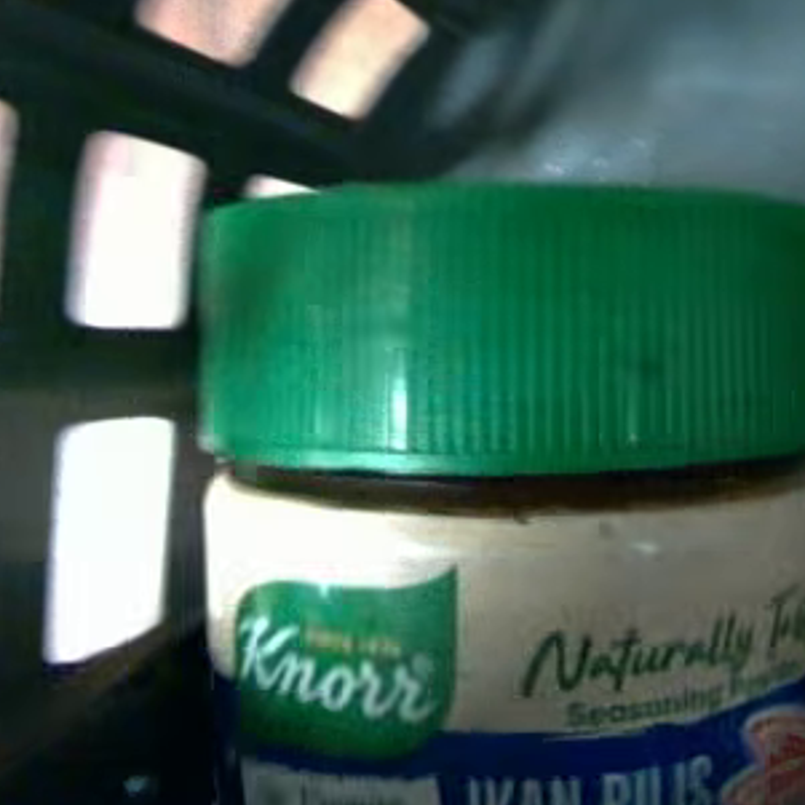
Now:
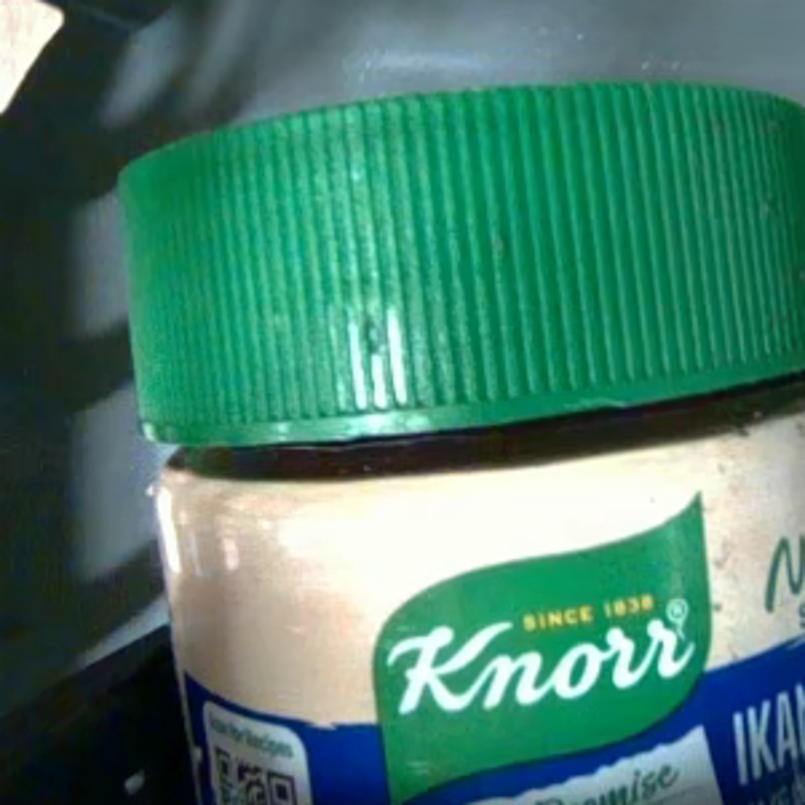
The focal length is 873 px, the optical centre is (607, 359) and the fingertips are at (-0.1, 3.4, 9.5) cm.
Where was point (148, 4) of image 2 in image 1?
[489, 17]
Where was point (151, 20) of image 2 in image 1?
[488, 32]
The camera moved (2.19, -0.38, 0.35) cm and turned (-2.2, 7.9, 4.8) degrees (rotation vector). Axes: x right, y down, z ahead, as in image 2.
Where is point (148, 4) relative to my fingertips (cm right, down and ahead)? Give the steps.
Same point in image 1: (489, 17)
Lens distortion: small
With the camera's turn undone = (489, 17) rotated by (2.2, -7.9, -4.8) degrees = (329, -17)
Shift in x = 329 - 148 = 181 px
Pixels from centre = 329 - 607 = -278 px
Depth = (focal length * move right - pixels from centre * move ahead) / shift = (873 * 2.19 - (-278) * 0.35) / 181 = (1911.87 - (-97.3)) / 181 = 2009.17 / 181 = 11.1 cm
Right of the camera = (x - centre x) * depth / focal length = (148 - 607) * 11.1 / 873 = -5.8 cm
Down from the camera = (y - centre y) * depth / focal length = (4 - 359) * 11.1 / 873 = -4.5 cm
From the fingertips = (right, down, depth) - fingertips = (-5.8, -4.5, 11.1) - (-0.1, 3.4, 9.5) = (-5.7, -7.9, 1.6) cm
If I closed now, would that point be between the fingertips? no
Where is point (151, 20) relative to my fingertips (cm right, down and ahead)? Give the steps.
Same point in image 1: (488, 32)
Lens distortion: small
With the camera's turn undone = (488, 32) rotated by (2.2, -7.9, -4.8) degrees = (329, -1)
Shift in x = 329 - 151 = 178 px
Pixels from centre = 329 - 607 = -278 px
Depth = (focal length * move right - pixels from centre * move ahead) / shift = (873 * 2.19 - (-278) * 0.35) / 178 = (1911.87 - (-97.3)) / 178 = 2009.17 / 178 = 11.3 cm
Right of the camera = (x - centre x) * depth / focal length = (151 - 607) * 11.3 / 873 = -5.9 cm
Down from the camera = (y - centre y) * depth / focal length = (20 - 359) * 11.3 / 873 = -4.4 cm
From the fingertips = (right, down, depth) - fingertips = (-5.9, -4.4, 11.3) - (-0.1, 3.4, 9.5) = (-5.8, -7.8, 1.8) cm
If I closed now, would that point be between the fingertips? no
